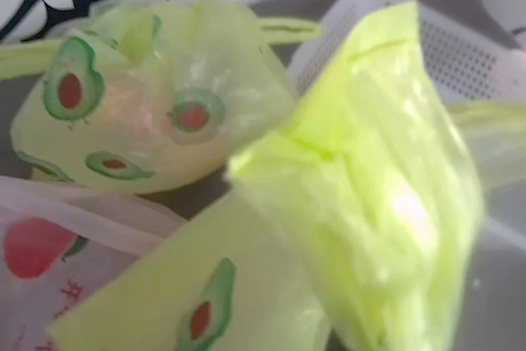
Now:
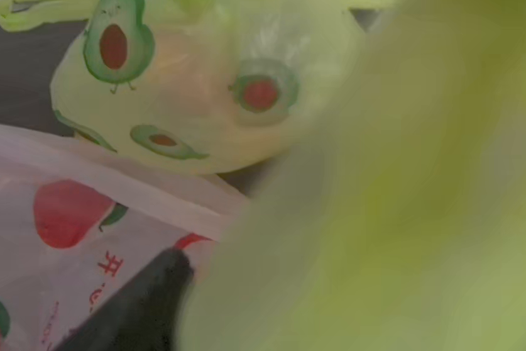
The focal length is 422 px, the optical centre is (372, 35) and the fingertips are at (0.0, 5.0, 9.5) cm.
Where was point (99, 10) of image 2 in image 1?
[56, 63]
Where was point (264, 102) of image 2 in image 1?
[197, 124]
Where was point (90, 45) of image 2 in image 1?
[49, 91]
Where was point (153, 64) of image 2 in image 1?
[103, 101]
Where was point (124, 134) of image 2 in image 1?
[79, 163]
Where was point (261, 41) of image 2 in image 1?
[192, 75]
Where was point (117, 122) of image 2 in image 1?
[74, 155]
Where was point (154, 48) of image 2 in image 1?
[104, 88]
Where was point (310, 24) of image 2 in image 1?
[232, 58]
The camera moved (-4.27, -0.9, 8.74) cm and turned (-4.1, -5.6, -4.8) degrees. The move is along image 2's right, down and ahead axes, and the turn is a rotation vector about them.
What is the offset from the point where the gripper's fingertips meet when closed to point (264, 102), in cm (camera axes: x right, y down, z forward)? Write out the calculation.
Match in image 1: (197, 124)
Lens distortion: small
With the camera's turn undone = (197, 124) rotated by (4.1, 5.6, 4.8) degrees = (240, 78)
Shift in x = 240 - 264 = -24 px
Pixels from centre = 240 - 372 = -132 px
Depth = (focal length · move right - pixels from centre · move ahead) / shift = (422 · (-4.27) - (-132) · 8.74) / (-24) = (-1801.94 - (-1153.68)) / (-24) = -648.26 / (-24) = 27.0 cm
Right of the camera ≈ -6.9 cm
Down from the camera ≈ 4.1 cm
Offset = (right, down, depth) - fingertips = (-6.9, 4.1, 27.0) - (0.0, 5.0, 9.5) = (-6.9, -0.9, 17.5) cm
Would the fingertips close on that exact spot? no
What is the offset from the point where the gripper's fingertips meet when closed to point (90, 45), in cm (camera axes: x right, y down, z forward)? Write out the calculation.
Match in image 1: (49, 91)
Lens distortion: small
With the camera's turn undone = (49, 91) rotated by (4.1, 5.6, 4.8) degrees = (109, 34)
Shift in x = 109 - 90 = 19 px
Pixels from centre = 109 - 372 = -263 px
Depth = (focal length · move right - pixels from centre · move ahead) / shift = (422 · (-4.27) - (-263) · 8.74) / 19 = (-1801.94 - (-2298.62)) / 19 = 496.68 / 19 = 26.1 cm
Right of the camera = (x - centre x) · depth / focal length = (90 - 372) · 26.1 / 422 = -17.4 cm
Down from the camera = (y - centre y) · depth / focal length = (45 - 35) · 26.1 / 422 = 0.6 cm
Offset = (right, down, depth) - fingertips = (-17.4, 0.6, 26.1) - (0.0, 5.0, 9.5) = (-17.4, -4.4, 16.6) cm
Would the fingertips close on that exact spot? no
